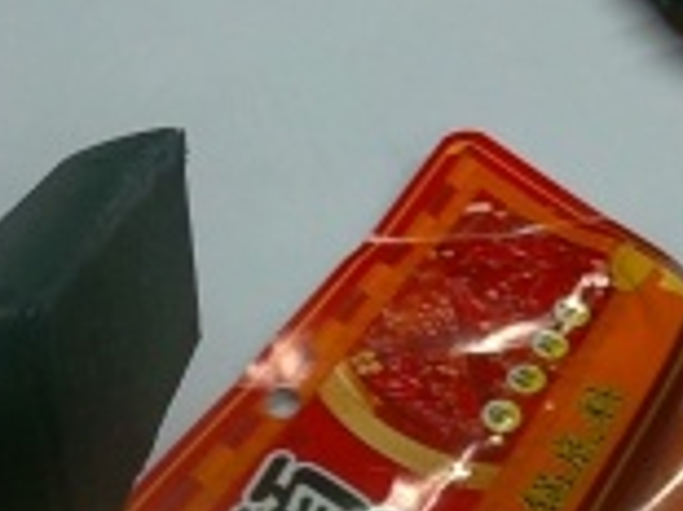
Please report how much more distance separates the camera from pixel (376, 411) than from pixel (129, 407). No need to be exact. -> 13cm.
What's the difference between how far pixel (434, 279) is and how far pixel (416, 469) is from the camera? No need to be exact. -> 3cm.
How far back from the lens is pixel (134, 103)? No need to be exact. -> 28cm.
Depth to pixel (482, 306), please. No need to be exact. -> 23cm.
Depth reading at pixel (605, 209)? No need to be exact. -> 26cm.
Now find how far pixel (134, 103) is from pixel (605, 209). No need to be exact. -> 14cm.
If you stretched a string from pixel (482, 306) straight to pixel (129, 407), how long would it be? No need to be exact. -> 15cm.
I'm wondering how far pixel (376, 411) is from pixel (434, 279). No need to be exact. -> 4cm.
